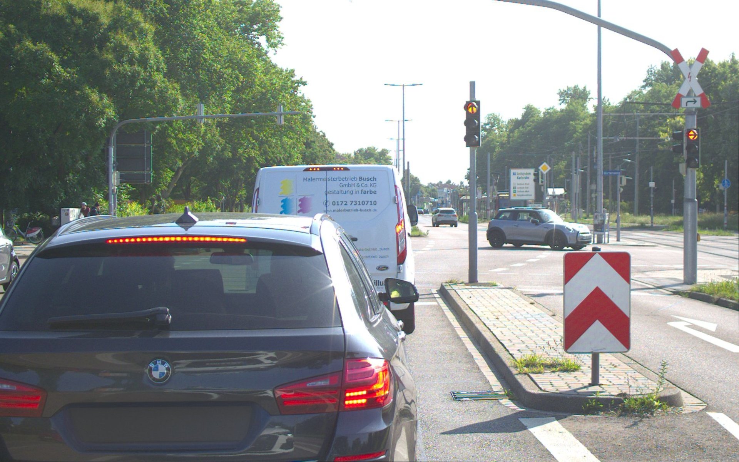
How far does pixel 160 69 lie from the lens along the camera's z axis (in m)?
59.6

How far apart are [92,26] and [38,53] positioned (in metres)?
3.50

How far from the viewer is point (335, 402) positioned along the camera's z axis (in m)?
4.67

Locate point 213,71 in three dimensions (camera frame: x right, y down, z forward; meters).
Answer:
(-7.79, -7.76, 66.73)

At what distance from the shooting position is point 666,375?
1152 centimetres

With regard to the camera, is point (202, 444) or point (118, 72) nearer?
point (202, 444)

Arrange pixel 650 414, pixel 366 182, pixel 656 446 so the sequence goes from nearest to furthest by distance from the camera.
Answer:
pixel 656 446 → pixel 650 414 → pixel 366 182

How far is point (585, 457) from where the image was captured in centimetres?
798

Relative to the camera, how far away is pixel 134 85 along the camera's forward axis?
58.7 metres

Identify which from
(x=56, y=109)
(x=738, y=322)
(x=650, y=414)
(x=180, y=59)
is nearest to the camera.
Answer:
(x=650, y=414)

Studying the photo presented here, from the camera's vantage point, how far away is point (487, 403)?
33.3ft

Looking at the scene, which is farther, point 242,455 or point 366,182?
point 366,182

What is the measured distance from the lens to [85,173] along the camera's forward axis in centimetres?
6105

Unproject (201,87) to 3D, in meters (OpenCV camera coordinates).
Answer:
(-8.26, -6.90, 65.86)

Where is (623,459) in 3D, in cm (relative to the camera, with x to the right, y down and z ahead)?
(154, 139, 792)

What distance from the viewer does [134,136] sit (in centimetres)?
6450

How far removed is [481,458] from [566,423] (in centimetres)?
167

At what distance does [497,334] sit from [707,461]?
20.9ft

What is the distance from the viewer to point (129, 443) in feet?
15.1

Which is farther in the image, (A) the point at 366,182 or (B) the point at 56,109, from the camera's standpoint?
(B) the point at 56,109

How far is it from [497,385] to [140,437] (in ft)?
22.1

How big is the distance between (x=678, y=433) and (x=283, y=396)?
4.88m

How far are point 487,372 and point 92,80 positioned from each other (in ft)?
154
